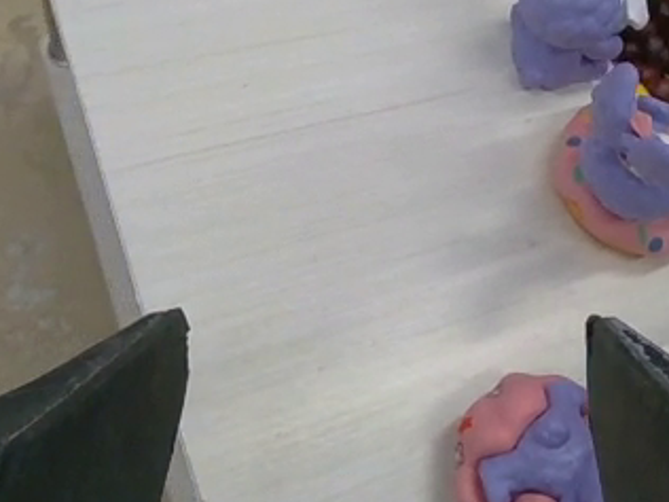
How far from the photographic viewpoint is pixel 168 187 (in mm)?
267

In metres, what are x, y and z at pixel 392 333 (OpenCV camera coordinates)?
(0.019, 0.026, 0.260)

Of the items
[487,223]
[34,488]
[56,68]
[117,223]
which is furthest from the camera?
[56,68]

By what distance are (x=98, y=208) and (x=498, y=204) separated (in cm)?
36.0

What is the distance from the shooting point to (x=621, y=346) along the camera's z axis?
12.1 centimetres

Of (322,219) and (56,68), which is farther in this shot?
(56,68)

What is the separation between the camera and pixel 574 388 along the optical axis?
0.784 feet

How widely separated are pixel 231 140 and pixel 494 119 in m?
0.095

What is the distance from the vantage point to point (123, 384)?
121mm

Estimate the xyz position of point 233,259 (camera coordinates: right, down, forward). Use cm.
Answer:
(-3.1, 0.2, 26.1)

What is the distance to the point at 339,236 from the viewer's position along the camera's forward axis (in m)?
0.270

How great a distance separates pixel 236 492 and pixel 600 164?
5.72 inches

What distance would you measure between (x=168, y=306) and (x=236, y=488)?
0.056m

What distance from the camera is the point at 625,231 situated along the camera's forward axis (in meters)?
0.269

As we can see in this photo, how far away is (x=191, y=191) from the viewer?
0.268 metres

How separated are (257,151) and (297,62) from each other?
1.55 inches

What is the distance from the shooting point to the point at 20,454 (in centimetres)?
9.2

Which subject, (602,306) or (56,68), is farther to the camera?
(56,68)

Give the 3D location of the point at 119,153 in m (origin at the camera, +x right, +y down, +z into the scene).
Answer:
(-0.067, -0.031, 0.269)

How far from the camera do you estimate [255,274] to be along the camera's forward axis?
26.1cm

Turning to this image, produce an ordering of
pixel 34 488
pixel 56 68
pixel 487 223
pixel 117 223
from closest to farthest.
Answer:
pixel 34 488 → pixel 117 223 → pixel 487 223 → pixel 56 68

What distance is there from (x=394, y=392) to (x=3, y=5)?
56.3 cm
